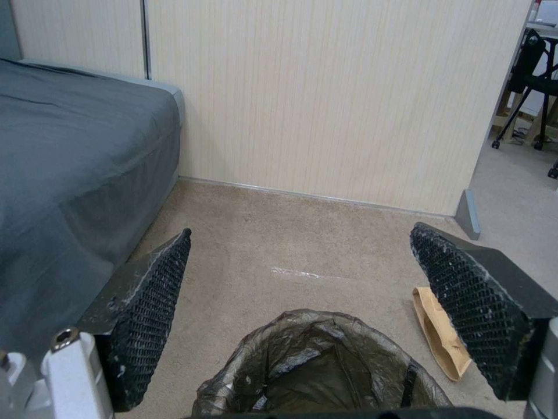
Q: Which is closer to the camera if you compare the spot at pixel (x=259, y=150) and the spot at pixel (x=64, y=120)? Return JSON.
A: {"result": "spot at pixel (x=64, y=120)"}
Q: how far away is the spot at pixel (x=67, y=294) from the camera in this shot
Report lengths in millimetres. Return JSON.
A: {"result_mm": 446}
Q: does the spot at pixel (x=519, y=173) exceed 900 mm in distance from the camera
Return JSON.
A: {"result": true}
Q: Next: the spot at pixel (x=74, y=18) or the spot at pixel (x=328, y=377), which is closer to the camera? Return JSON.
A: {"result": "spot at pixel (x=328, y=377)"}
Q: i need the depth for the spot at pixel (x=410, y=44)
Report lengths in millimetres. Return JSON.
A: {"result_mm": 966}
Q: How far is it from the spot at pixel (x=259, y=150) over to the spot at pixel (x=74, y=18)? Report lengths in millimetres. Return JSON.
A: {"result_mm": 704}
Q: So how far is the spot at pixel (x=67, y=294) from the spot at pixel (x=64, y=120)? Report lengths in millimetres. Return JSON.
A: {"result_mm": 331}
